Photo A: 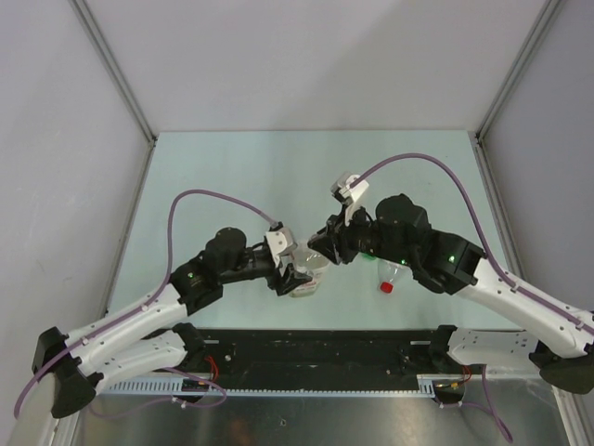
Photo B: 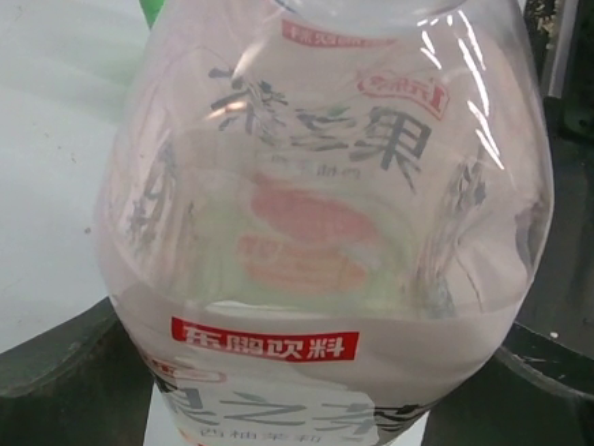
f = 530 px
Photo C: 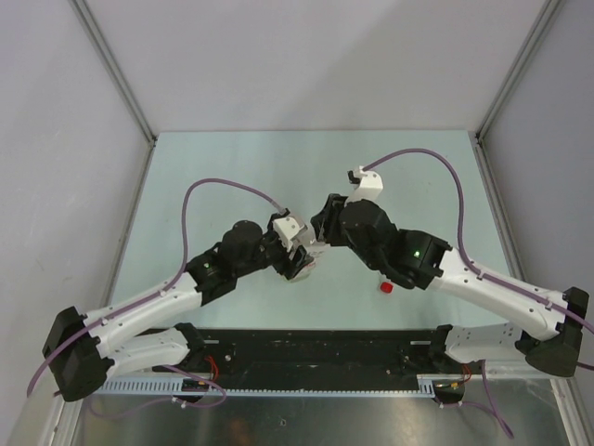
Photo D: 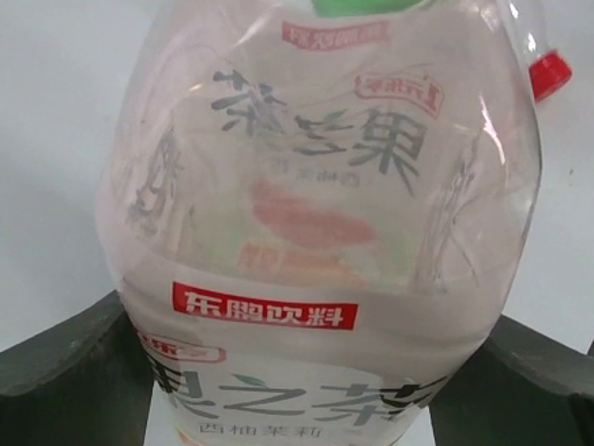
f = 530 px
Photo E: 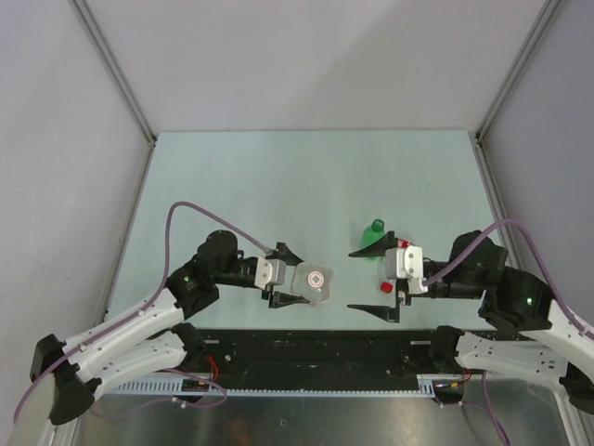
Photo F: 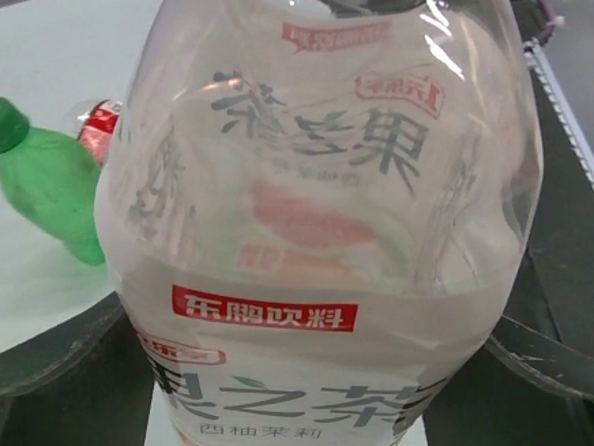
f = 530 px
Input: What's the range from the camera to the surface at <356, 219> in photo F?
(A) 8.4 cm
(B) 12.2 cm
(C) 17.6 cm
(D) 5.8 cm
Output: A
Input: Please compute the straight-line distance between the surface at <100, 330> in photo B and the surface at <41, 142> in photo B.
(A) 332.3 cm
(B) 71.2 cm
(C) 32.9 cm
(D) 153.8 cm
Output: C
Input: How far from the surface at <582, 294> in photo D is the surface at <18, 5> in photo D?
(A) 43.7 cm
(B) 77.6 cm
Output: A
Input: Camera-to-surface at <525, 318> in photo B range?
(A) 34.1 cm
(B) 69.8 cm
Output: A
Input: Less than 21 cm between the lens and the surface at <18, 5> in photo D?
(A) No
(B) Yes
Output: A
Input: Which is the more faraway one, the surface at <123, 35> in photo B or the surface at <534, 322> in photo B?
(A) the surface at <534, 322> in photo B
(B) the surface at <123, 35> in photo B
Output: B
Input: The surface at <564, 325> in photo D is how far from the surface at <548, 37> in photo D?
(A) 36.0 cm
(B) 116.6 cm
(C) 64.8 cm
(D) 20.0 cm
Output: D
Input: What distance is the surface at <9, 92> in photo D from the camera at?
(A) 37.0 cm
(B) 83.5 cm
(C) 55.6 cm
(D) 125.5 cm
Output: A
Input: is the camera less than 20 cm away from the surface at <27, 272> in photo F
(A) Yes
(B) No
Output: B
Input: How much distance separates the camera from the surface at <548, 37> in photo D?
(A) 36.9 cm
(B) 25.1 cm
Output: A
